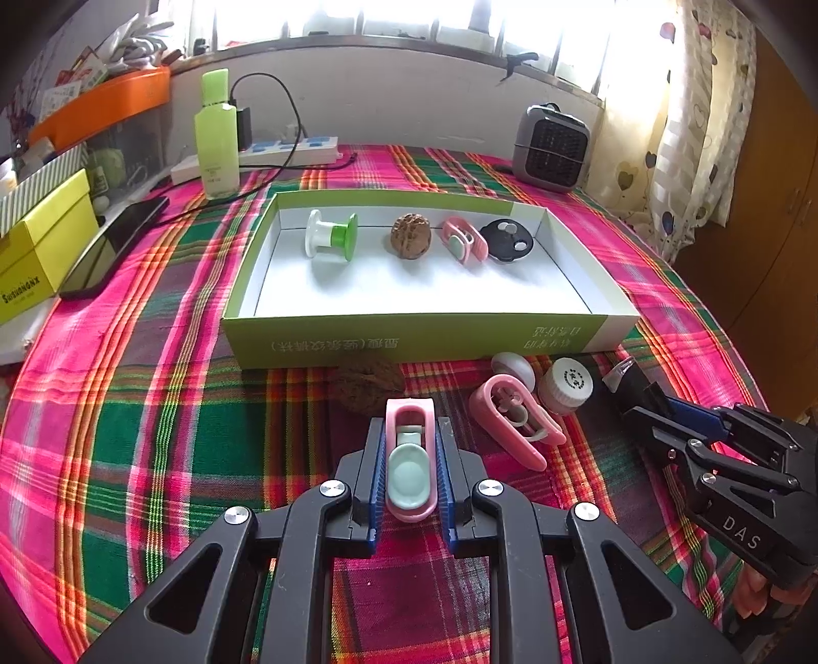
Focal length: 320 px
### If you were aiming the camera, would you swing it left or right to put the white cap at pixel 566,383 dead centre? Return JSON.
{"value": "right"}

### If a robot that mixes up left and right were told to grab the one on the left in this view, which of the white cap at pixel 566,383 or the walnut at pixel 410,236 would it grab? Return JSON.
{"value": "the white cap"}

